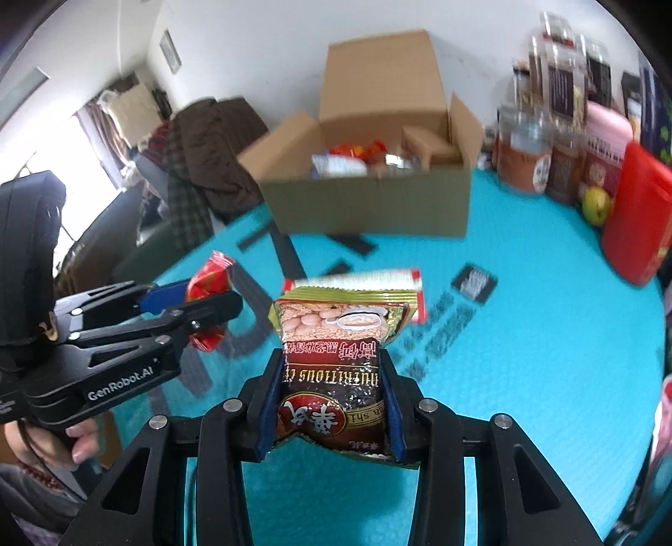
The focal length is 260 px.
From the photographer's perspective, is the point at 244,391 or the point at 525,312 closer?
the point at 244,391

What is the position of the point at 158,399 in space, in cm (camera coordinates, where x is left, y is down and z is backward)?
(18.7, 12.1, -21.3)

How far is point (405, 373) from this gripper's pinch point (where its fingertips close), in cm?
8.3

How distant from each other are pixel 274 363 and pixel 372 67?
0.528 meters

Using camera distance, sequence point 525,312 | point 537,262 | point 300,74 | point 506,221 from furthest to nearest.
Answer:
point 300,74 → point 506,221 → point 537,262 → point 525,312

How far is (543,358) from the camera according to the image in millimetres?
152

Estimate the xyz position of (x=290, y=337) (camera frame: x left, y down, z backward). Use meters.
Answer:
(0.018, 0.023, -0.114)

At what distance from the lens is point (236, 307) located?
6.11 inches

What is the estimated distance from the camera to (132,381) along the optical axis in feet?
0.248

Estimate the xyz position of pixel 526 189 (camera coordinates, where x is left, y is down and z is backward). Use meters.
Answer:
(-0.263, -0.132, -0.258)

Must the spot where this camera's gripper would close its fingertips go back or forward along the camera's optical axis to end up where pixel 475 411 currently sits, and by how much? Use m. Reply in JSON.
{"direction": "forward", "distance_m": 0.020}

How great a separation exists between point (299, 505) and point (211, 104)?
102.4 cm

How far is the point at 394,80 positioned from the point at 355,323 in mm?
461

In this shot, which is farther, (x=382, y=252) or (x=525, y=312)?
(x=382, y=252)

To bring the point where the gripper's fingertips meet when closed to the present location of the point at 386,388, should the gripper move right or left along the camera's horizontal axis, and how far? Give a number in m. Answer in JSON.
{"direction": "right", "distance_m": 0.019}

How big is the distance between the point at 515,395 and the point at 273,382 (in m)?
0.174

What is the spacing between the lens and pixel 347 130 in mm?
405

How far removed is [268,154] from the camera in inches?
11.77

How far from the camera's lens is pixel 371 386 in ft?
0.310

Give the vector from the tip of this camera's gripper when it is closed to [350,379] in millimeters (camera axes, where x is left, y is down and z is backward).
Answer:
(-6, -1, 33)

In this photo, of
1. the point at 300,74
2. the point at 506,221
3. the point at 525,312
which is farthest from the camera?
the point at 300,74

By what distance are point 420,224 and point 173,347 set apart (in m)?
0.248

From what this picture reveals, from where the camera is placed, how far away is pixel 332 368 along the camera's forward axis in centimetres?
10.0

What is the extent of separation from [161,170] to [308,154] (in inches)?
22.94

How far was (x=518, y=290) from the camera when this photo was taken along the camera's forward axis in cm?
19.8

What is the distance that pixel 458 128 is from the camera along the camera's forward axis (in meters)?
0.262

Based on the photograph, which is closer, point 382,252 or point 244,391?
point 244,391
